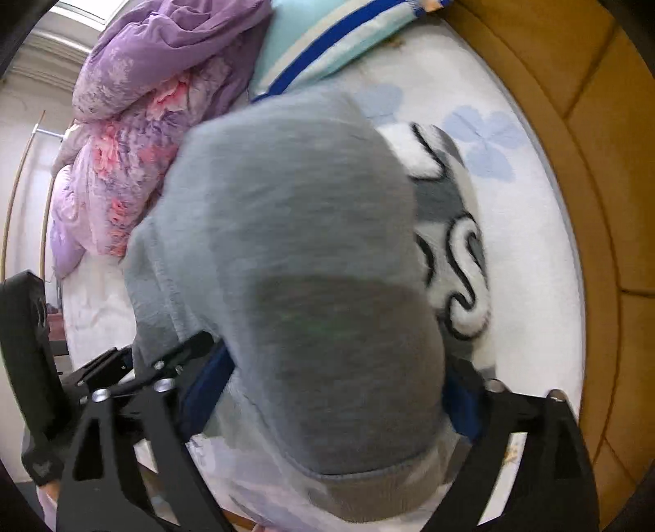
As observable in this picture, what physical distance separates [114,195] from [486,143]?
26.16 inches

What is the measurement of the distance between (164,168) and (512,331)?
598 millimetres

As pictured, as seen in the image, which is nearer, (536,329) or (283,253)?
(283,253)

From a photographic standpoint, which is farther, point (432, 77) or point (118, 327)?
point (118, 327)

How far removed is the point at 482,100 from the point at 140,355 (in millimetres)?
479

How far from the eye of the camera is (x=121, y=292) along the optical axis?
0.560 m

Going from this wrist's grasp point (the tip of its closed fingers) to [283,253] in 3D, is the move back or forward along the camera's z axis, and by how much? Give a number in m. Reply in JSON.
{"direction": "back", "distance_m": 0.050}

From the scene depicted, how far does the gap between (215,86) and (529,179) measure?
48.6 centimetres

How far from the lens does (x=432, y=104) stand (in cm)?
25.7

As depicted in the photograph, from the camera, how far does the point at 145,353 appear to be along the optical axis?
0.556 feet

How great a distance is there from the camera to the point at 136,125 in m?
0.309

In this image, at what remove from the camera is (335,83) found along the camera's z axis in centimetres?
30.7

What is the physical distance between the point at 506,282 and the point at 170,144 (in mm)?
543

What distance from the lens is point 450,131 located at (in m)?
0.250

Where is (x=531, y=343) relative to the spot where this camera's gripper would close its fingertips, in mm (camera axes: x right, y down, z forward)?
(239, 51, 83)

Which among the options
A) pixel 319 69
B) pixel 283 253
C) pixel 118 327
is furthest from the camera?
pixel 118 327

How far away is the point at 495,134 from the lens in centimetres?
22.8

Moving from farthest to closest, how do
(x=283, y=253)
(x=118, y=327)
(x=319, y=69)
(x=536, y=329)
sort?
(x=118, y=327)
(x=319, y=69)
(x=536, y=329)
(x=283, y=253)

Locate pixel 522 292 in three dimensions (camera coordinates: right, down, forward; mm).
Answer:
(221, 27, 220)

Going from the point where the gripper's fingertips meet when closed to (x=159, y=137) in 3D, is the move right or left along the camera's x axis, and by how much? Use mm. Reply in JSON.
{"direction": "left", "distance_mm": 292}

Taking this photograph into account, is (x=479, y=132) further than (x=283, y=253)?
Yes

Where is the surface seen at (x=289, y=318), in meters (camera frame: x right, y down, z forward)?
(-0.012, 0.016, 0.079)

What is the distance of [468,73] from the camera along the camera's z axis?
0.234 m

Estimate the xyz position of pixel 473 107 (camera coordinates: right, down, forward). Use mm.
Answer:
(191, -209, 236)

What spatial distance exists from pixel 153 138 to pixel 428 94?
1.465 ft

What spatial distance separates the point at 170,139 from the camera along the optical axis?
0.340 m

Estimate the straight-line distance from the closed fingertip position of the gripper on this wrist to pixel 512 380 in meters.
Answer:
0.258
